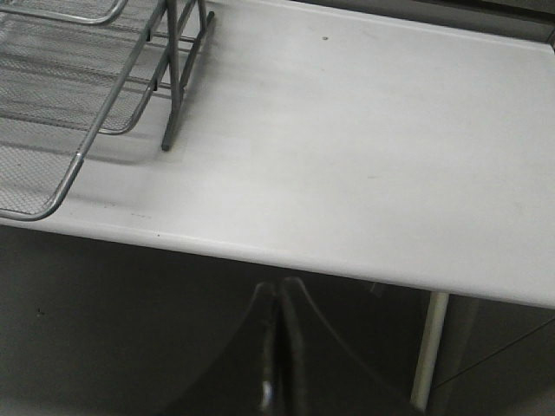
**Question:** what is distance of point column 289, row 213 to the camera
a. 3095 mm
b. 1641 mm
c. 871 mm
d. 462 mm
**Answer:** d. 462 mm

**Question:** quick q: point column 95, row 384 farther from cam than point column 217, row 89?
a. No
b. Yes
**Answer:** b. Yes

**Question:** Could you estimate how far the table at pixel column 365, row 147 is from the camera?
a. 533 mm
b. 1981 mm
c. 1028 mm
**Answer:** a. 533 mm

